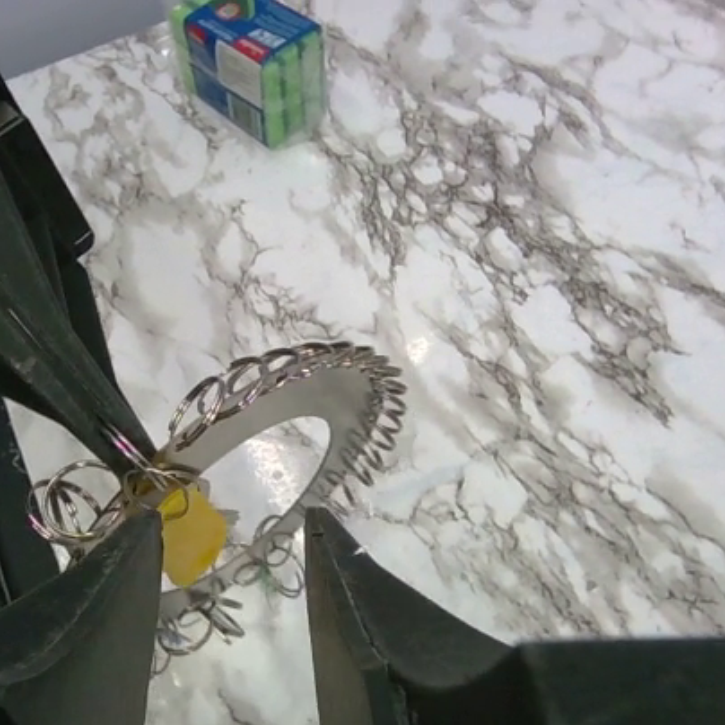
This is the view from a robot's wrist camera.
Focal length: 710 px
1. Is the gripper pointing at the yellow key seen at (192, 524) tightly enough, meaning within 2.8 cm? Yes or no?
no
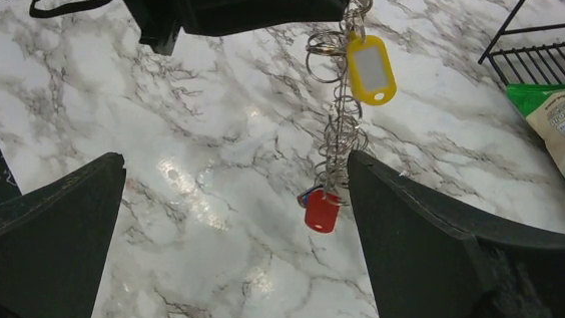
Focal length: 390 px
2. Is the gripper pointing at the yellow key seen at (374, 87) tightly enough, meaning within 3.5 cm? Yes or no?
no
